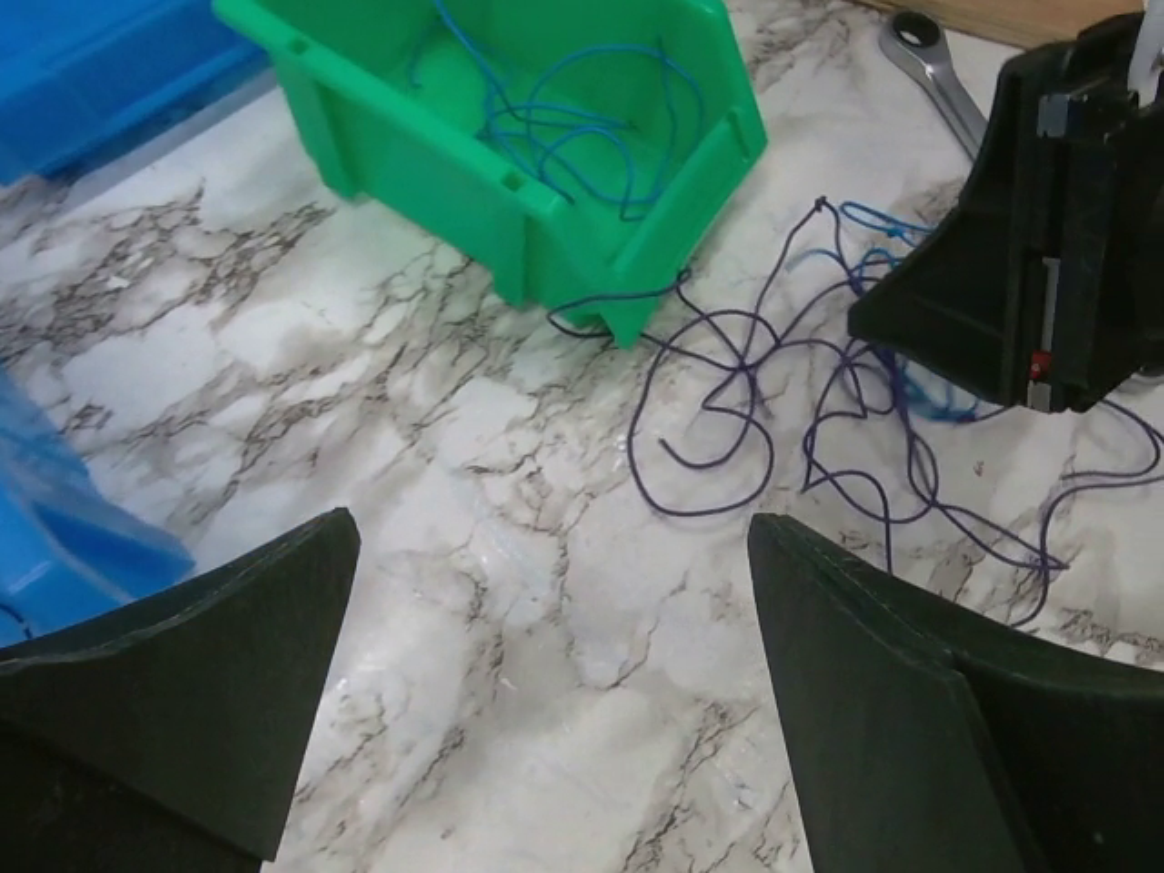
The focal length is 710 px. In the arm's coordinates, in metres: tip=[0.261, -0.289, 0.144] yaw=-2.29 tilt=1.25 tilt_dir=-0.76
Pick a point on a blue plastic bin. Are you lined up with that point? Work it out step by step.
Blue plastic bin: at (91, 68)
Where the gripper would land if lowered straight down: (530, 618)
Gap right in the image ≈ -0.171 m
Gap up in the image ≈ 0.191 m
Image right, in the arm's axes = (cos(yaw), sin(yaw)) = (cos(-2.29), sin(-2.29)) = (-0.659, -0.752)
Image up, in the arm's axes = (-sin(yaw), cos(yaw)) = (0.752, -0.659)
Move = gap right × image right + gap up × image up = -0.171 × (-0.659, -0.752) + 0.191 × (0.752, -0.659) = (0.256, 0.003) m
Target = tip + move = (0.261, -0.289) + (0.256, 0.003) = (0.517, -0.286) m
Distance to move = √(0.256² + 0.003²) = 0.256 m
Lined up (within 0.02 m)? 0.256 ≥ 0.02, so no
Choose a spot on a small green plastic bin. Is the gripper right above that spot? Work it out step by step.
Small green plastic bin: at (386, 91)
Where the gripper would land if lowered straight down: (530, 618)
Gap right in the image ≈ -0.056 m
Gap up in the image ≈ 0.160 m
Image right, in the arm's axes = (cos(yaw), sin(yaw)) = (cos(-2.29), sin(-2.29)) = (-0.659, -0.752)
Image up, in the arm's axes = (-sin(yaw), cos(yaw)) = (0.752, -0.659)
Move = gap right × image right + gap up × image up = -0.056 × (-0.659, -0.752) + 0.160 × (0.752, -0.659) = (0.157, -0.063) m
Target = tip + move = (0.261, -0.289) + (0.157, -0.063) = (0.418, -0.352) m
Distance to move = √(0.157² + (-0.063)²) = 0.169 m
Lined up (within 0.02 m)? 0.169 ≥ 0.02, so no
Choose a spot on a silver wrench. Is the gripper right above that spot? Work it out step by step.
Silver wrench: at (915, 44)
Where the gripper would land if lowered straight down: (530, 618)
Gap right in the image ≈ 0.194 m
Gap up in the image ≈ 0.295 m
Image right, in the arm's axes = (cos(yaw), sin(yaw)) = (cos(-2.29), sin(-2.29)) = (-0.659, -0.752)
Image up, in the arm's axes = (-sin(yaw), cos(yaw)) = (0.752, -0.659)
Move = gap right × image right + gap up × image up = 0.194 × (-0.659, -0.752) + 0.295 × (0.752, -0.659) = (0.094, -0.340) m
Target = tip + move = (0.261, -0.289) + (0.094, -0.340) = (0.355, -0.629) m
Distance to move = √(0.094² + (-0.340)²) = 0.353 m
Lined up (within 0.02 m)? 0.353 ≥ 0.02, so no
